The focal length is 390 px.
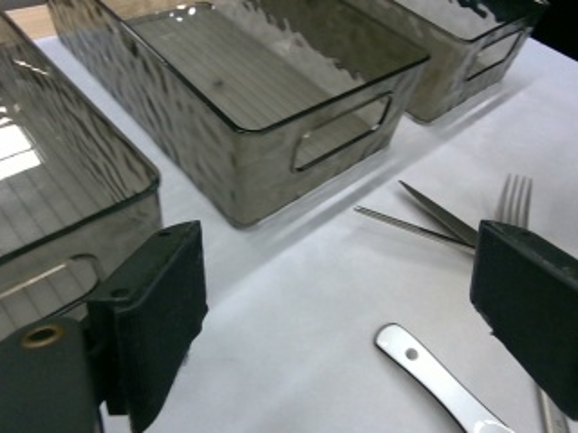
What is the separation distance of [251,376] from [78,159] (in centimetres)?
17.1

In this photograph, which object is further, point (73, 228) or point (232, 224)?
point (232, 224)

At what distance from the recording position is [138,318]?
6.5 cm

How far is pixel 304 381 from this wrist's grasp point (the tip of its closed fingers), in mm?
103

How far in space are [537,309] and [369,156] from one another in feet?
0.73

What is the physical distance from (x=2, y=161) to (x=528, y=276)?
0.923 feet

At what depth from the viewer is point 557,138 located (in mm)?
345

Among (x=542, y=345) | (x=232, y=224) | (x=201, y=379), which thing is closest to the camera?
(x=542, y=345)

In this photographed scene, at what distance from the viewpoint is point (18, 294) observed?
195 millimetres

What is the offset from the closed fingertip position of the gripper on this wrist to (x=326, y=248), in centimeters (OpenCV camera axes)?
(0.7, 1.2, 12.5)

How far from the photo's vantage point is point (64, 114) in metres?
0.22

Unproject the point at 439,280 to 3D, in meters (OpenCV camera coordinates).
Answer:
(0.091, 0.039, 0.233)

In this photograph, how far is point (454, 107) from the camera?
346 mm

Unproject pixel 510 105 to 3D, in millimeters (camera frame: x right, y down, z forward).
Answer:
(215, -108, 368)

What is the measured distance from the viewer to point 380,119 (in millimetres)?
261

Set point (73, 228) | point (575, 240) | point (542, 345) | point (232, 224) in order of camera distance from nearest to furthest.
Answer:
point (542, 345) < point (73, 228) < point (232, 224) < point (575, 240)

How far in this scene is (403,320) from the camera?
0.21 meters

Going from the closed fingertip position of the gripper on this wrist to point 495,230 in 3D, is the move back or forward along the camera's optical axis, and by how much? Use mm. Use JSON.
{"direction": "back", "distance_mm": 23}

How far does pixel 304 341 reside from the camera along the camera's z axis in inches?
7.84

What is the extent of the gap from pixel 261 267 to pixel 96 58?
0.641 ft

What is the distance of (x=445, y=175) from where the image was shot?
0.29 m

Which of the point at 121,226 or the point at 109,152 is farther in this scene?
the point at 109,152

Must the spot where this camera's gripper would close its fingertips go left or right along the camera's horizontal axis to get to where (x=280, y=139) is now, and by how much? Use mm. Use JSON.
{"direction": "left", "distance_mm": 19}

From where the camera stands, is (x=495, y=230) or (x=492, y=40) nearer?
(x=495, y=230)

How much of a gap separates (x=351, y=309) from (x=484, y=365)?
7.6cm

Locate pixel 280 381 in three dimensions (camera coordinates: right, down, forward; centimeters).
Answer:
(-0.4, 7.8, 18.6)

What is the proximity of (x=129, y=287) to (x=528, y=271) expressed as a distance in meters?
0.08
